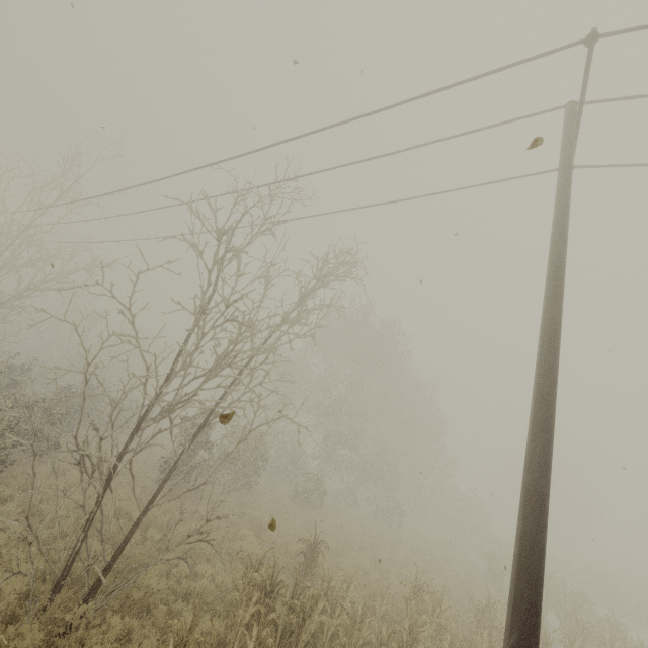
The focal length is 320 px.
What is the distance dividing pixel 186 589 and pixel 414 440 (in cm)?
2917

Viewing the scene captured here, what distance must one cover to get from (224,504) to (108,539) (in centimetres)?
786

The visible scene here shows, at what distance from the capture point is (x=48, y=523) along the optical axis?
349 inches

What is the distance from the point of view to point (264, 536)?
512 inches

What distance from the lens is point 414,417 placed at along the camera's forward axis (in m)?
30.4

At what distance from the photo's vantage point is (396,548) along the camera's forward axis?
17547 mm

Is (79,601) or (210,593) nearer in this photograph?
(79,601)

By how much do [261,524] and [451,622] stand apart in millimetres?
8520

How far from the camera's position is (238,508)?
15.0 metres

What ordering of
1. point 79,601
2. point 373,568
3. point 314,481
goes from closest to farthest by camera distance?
point 79,601, point 373,568, point 314,481

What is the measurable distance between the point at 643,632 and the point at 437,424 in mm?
17679

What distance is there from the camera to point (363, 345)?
2769 centimetres

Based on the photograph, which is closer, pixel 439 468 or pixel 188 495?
pixel 188 495

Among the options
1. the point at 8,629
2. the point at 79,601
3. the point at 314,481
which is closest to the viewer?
the point at 8,629

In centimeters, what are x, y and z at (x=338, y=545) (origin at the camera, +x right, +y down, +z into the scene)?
(67, 1015, 1487)

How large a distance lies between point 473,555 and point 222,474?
69.8 ft

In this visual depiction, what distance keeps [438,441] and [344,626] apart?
27.1 metres

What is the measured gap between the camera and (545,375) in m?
4.46

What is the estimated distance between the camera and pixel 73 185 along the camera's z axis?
21719mm

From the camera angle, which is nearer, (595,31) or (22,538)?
(22,538)
